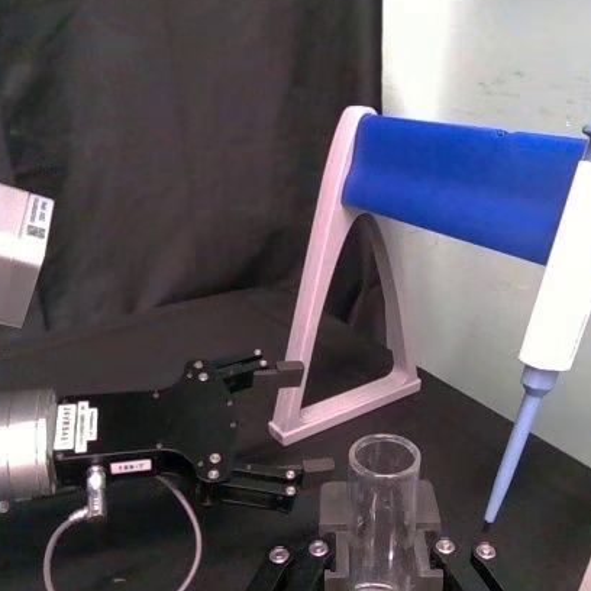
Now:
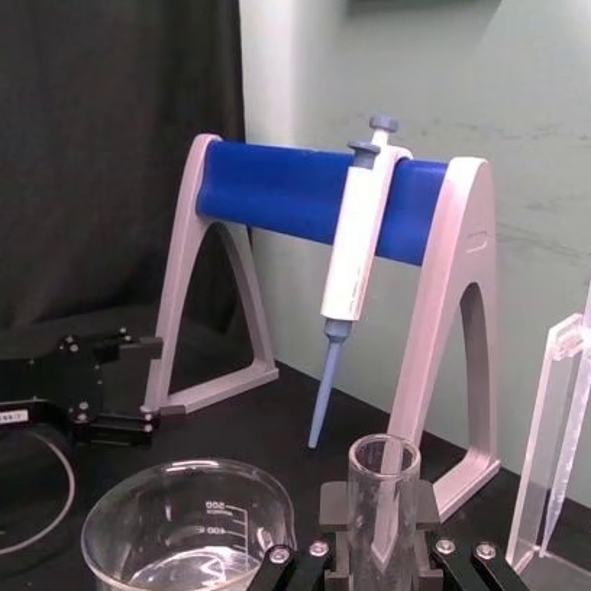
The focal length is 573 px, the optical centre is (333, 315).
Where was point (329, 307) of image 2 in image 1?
[532, 352]
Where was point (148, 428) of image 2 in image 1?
[290, 490]
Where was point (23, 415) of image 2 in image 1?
[146, 464]
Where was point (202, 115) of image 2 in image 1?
[335, 77]
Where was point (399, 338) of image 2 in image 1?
hidden
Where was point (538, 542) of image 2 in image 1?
out of view
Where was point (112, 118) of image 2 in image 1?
[240, 83]
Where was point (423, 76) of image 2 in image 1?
out of view
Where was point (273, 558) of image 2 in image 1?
on the gripper
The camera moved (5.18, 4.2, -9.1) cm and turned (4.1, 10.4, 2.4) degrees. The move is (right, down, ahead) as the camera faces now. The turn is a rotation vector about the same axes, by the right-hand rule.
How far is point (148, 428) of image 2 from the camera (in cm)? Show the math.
In image 1: (290, 490)
Lens distortion: small
With the camera's turn undone = (290, 490) rotated by (-4.1, -10.4, -2.4) degrees = (189, 546)
Parallax in y = 546 - 428 = 118 px
Pixels from centre = 546 - 315 = 231 px
Depth = (focal length * move down - pixels from centre * move ahead) / parallax = (573 * 4.2 - 231 * (-9.1)) / 118 = (2406.6 - (-2102.1)) / 118 = 4508.7 / 118 = 38.2 cm
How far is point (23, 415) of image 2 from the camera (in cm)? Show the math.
In image 1: (146, 464)
Lens distortion: small
With the camera's turn undone = (146, 464) rotated by (-4.1, -10.4, -2.4) degrees = (24, 534)
Parallax in y = 534 - 415 = 119 px
Pixels from centre = 534 - 315 = 219 px
Depth = (focal length * move down - pixels from centre * move ahead) / parallax = (573 * 4.2 - 219 * (-9.1)) / 119 = (2406.6 - (-1992.9)) / 119 = 4399.5 / 119 = 37.0 cm
